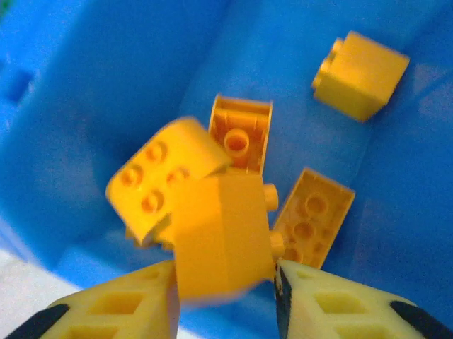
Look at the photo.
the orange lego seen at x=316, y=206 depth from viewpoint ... 6 inches
